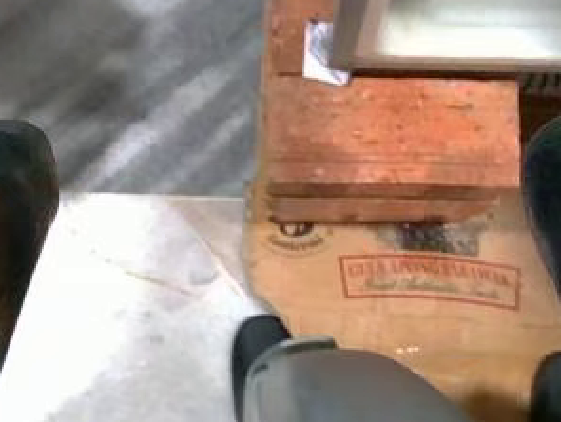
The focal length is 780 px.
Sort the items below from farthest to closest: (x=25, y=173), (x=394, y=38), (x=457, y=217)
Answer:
(x=457, y=217)
(x=394, y=38)
(x=25, y=173)

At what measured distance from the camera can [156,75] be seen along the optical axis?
81.4 cm

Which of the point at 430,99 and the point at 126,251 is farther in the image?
the point at 126,251

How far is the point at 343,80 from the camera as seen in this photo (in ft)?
1.995

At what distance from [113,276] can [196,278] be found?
83 mm

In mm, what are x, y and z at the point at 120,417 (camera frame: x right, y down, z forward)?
(-148, 189, 741)

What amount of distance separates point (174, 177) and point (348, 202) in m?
0.205

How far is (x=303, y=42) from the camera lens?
0.618 metres

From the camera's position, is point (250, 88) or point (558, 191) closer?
point (558, 191)

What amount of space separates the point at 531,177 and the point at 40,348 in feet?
2.353

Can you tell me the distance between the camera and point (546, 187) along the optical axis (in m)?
0.097

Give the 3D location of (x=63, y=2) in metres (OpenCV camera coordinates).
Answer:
(-0.240, -0.229, 0.830)

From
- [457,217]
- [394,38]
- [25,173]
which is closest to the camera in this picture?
[25,173]

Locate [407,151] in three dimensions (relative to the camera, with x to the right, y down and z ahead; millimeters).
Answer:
(99, -47, 607)

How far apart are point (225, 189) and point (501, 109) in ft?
0.967

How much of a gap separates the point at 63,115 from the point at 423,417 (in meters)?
0.628

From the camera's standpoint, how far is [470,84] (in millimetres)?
612

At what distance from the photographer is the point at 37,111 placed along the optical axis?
810 mm

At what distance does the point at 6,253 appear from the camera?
0.085 m

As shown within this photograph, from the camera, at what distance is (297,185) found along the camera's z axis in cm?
61.2

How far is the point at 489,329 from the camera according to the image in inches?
29.62

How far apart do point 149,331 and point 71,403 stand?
9.6 cm
